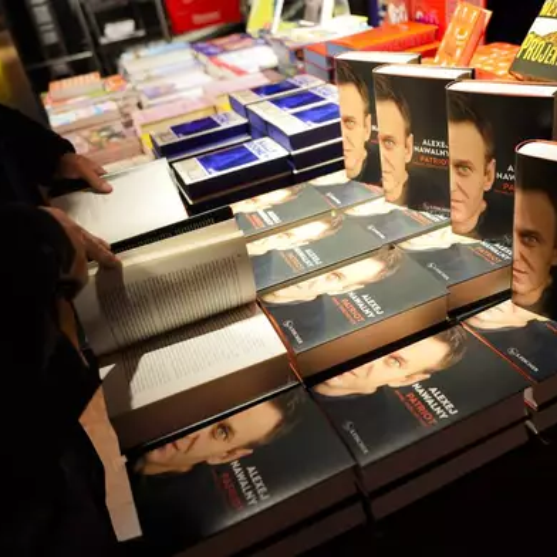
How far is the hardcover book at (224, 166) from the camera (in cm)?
156.2
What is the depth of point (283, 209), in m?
1.434
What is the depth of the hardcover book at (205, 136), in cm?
183.9
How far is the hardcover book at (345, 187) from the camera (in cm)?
149.2
